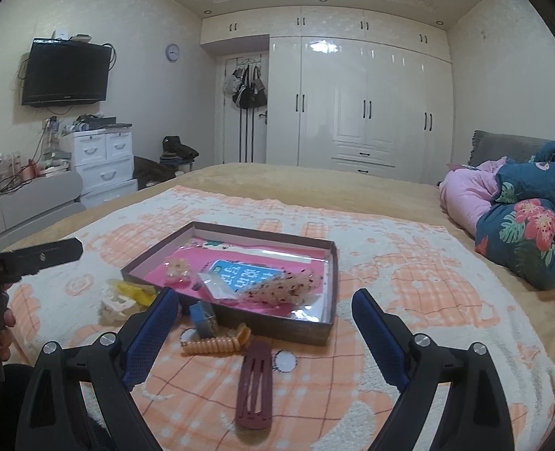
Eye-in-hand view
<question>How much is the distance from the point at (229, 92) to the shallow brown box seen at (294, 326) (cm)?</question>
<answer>369 cm.</answer>
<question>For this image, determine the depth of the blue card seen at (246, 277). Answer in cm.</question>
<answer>37 cm.</answer>
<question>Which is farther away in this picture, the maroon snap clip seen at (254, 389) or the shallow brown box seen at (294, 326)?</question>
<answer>The shallow brown box.</answer>
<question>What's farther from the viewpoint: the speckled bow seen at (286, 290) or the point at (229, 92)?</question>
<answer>The point at (229, 92).</answer>
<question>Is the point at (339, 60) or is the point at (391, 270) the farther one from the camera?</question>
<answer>The point at (339, 60).</answer>
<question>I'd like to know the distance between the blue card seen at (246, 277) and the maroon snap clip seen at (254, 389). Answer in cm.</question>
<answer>21 cm.</answer>
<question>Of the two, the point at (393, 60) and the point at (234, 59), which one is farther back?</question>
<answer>The point at (234, 59).</answer>
